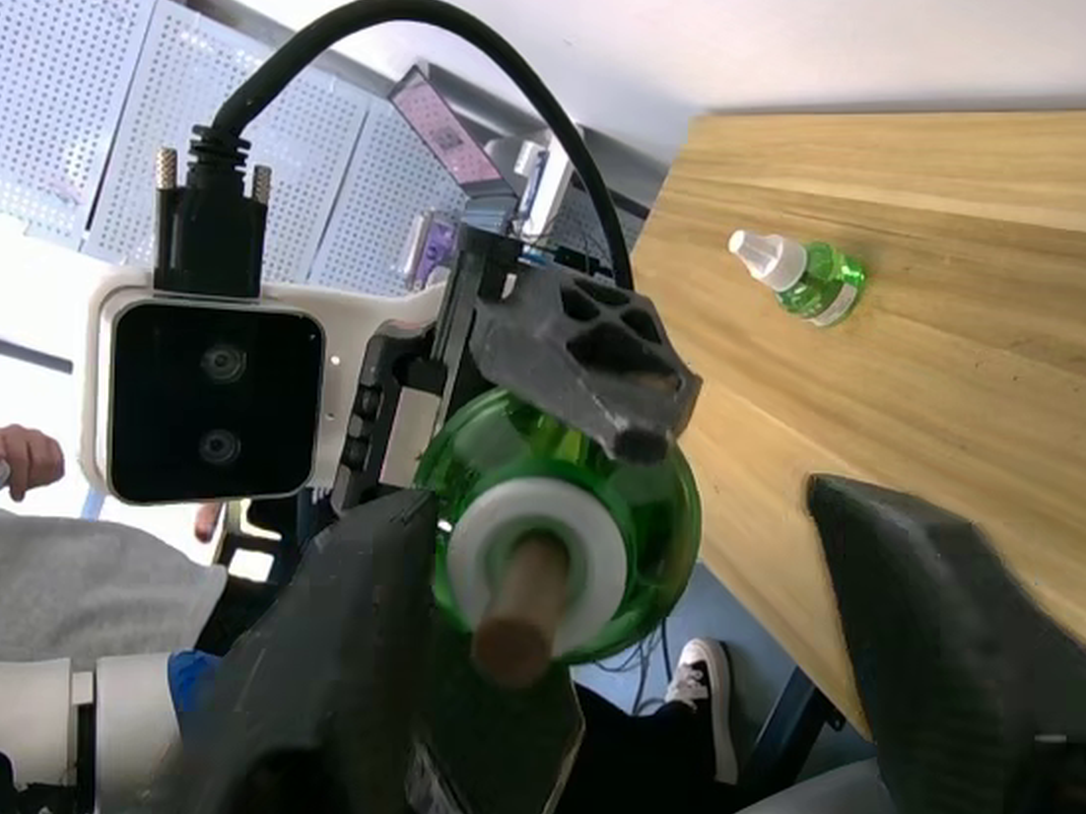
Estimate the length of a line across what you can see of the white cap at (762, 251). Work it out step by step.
True span ≈ 4.7 cm
Edge pixels: (733, 233), (801, 276)
Span in the image = √((801 − 733)² + (276 − 233)²) = 80 px
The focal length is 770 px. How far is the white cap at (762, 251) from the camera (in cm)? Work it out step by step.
Depth = focal length × true span ÷ span in the image = 770 × 4.7 ÷ 80 = 45.2 cm
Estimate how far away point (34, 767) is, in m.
0.26
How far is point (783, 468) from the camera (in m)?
0.49
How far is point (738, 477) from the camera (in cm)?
52.0
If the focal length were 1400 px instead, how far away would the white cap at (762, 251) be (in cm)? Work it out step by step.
Depth = focal length × true span ÷ span in the image = 1400 × 4.7 ÷ 80 = 82.2 cm
